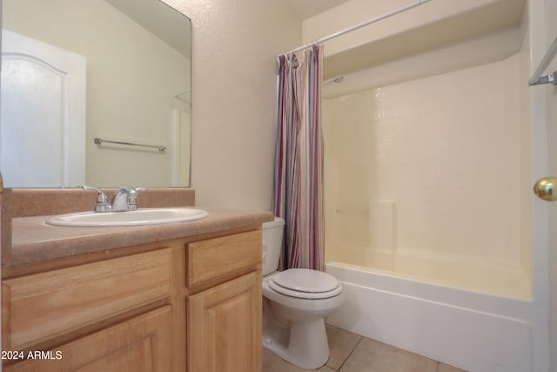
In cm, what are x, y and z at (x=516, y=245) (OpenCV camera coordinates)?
(170, 42, 186)

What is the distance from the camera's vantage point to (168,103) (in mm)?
1311

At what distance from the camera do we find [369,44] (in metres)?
1.93

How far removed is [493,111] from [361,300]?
5.64ft

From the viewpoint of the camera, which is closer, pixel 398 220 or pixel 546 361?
pixel 546 361

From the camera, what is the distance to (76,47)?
101cm

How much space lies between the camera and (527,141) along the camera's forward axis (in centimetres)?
150

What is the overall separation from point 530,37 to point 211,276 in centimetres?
186

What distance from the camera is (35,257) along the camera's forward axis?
0.48 meters

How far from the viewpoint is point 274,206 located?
6.06 feet

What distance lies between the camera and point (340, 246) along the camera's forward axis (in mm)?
2627

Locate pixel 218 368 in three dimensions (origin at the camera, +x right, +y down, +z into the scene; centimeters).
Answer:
(-19, 57, 81)

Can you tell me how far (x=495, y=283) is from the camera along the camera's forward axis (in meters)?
1.81

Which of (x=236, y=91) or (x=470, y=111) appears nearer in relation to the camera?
(x=236, y=91)

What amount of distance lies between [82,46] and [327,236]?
7.20 ft

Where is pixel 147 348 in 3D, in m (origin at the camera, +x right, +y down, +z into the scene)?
(-0.33, 0.41, 0.66)

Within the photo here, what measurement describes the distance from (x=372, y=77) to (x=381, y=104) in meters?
0.26

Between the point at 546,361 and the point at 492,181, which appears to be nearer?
the point at 546,361

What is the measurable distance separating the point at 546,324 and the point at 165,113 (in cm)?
205

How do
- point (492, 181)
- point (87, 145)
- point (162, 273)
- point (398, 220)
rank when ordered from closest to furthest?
point (162, 273), point (87, 145), point (492, 181), point (398, 220)

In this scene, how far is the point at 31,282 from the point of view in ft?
1.58

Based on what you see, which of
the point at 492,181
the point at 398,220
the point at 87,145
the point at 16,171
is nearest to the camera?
the point at 16,171

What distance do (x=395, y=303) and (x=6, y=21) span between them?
2111 mm
